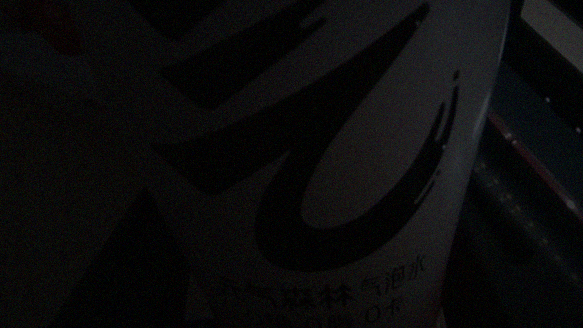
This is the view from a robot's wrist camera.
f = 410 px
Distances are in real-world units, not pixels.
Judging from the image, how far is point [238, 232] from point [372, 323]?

33 mm or so.

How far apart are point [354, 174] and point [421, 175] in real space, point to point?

Around 11 mm.

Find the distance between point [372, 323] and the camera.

80 mm.

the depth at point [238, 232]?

The camera is 68 mm from point [238, 232].

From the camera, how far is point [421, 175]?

Estimated at 64 mm.

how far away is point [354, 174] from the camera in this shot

The depth is 61 mm.

